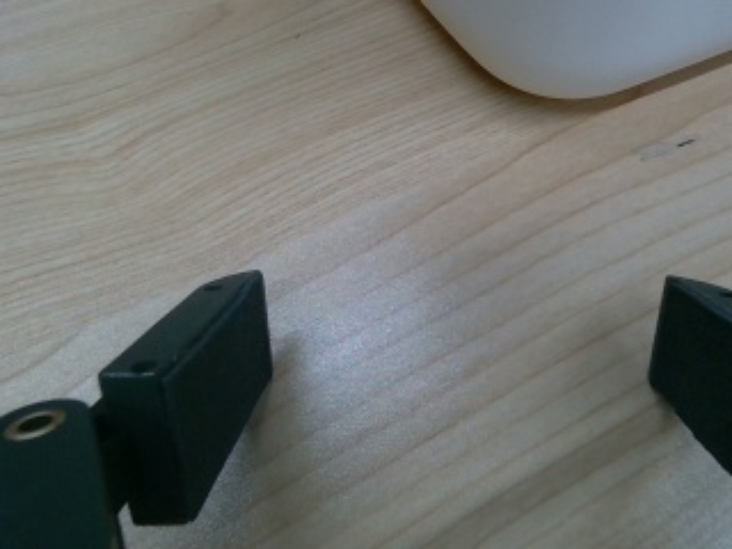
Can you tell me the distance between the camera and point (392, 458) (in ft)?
0.317

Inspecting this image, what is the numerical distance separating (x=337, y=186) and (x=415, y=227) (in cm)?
2.3

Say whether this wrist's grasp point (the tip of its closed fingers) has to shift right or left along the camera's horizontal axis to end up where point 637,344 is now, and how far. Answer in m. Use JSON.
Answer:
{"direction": "right", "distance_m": 0.038}

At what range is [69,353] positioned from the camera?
11.1 centimetres

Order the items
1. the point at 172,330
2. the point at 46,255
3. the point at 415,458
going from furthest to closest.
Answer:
the point at 46,255 > the point at 415,458 > the point at 172,330

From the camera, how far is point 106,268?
121 millimetres

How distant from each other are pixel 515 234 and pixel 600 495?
0.193ft

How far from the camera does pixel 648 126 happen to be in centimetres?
12.9

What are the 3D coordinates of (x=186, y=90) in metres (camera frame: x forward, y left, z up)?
(0.147, 0.051, 0.053)

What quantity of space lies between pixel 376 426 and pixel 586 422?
42mm

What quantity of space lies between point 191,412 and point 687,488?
89mm

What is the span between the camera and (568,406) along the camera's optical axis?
3.85 inches

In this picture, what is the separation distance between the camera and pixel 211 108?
0.143m

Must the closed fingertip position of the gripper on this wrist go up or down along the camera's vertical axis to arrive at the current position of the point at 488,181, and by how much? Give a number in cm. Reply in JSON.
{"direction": "up", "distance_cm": 3.1}

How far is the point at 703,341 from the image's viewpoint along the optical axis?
7.2cm

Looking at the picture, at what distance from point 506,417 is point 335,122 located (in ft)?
0.292

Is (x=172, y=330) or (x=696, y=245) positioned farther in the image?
(x=696, y=245)

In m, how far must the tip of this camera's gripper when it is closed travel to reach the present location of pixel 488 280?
0.010

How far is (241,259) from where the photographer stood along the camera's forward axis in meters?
0.120

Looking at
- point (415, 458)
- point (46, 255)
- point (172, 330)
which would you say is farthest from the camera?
point (46, 255)

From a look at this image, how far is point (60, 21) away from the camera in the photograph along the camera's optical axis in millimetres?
165

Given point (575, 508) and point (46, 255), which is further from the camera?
point (46, 255)

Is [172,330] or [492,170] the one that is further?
[492,170]

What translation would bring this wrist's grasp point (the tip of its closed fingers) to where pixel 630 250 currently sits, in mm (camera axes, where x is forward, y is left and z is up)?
(1, -43, 13)

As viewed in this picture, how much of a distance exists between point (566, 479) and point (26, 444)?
85mm

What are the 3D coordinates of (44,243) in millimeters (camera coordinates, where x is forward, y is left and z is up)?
(125, 76, 7)

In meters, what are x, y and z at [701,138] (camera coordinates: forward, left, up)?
(0.126, -0.091, 0.037)
